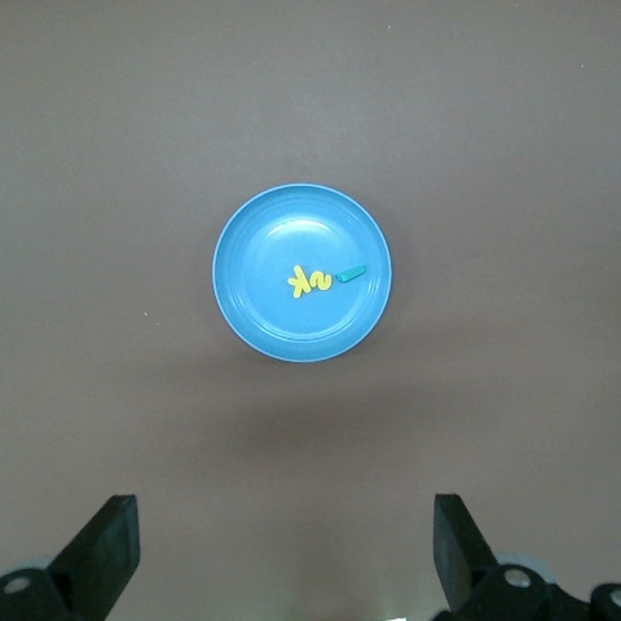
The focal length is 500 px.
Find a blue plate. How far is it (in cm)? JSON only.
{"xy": [303, 258], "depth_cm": 56.8}
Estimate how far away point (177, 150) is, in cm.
55.2
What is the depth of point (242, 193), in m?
0.561
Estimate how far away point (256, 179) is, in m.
0.558
